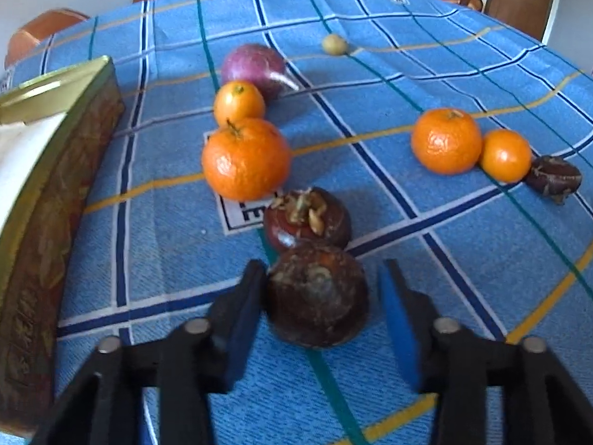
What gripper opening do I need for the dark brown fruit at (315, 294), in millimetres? Best guess: 37 mm.
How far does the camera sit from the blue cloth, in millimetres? Somewhere near 147 mm.
